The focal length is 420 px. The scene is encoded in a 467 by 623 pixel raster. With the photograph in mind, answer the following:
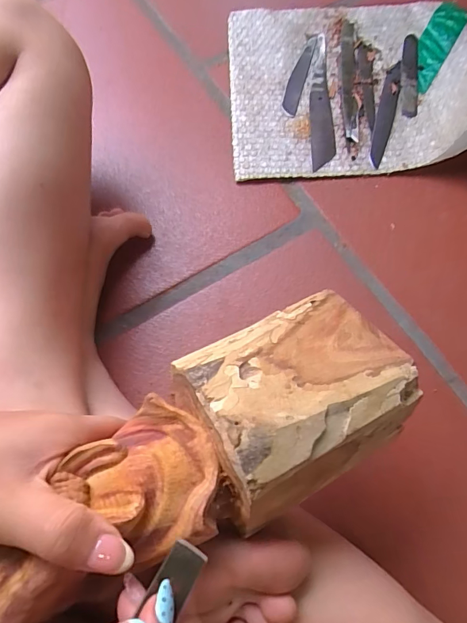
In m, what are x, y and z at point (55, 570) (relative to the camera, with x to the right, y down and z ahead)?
(-0.070, 0.102, 0.166)

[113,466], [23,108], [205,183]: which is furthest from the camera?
[205,183]

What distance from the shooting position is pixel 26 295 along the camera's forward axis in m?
0.301

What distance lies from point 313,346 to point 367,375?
31 mm

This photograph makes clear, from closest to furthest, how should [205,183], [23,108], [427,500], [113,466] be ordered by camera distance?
[113,466]
[23,108]
[427,500]
[205,183]

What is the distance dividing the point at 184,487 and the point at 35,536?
6.2 cm

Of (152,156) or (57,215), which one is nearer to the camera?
(57,215)

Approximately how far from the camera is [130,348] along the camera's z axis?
0.408m

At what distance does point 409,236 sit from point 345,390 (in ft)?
1.003

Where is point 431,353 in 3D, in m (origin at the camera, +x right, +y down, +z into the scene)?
(0.188, 0.040, 0.400)

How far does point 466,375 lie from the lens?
39.3 centimetres

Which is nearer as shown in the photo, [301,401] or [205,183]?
[301,401]

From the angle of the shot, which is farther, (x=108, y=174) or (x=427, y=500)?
(x=108, y=174)

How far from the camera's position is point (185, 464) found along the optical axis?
0.196m

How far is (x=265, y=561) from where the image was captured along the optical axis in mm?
215

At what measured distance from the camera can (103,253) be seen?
406 millimetres

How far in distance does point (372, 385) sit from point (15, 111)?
0.314 m

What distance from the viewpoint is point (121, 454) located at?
0.199m

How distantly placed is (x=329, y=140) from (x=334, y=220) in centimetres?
11.3

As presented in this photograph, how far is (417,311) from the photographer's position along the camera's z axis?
1.384 feet

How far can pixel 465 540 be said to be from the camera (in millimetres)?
349

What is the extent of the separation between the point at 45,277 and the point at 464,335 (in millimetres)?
379

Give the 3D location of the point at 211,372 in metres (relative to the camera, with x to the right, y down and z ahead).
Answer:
(-0.011, 0.030, 0.211)
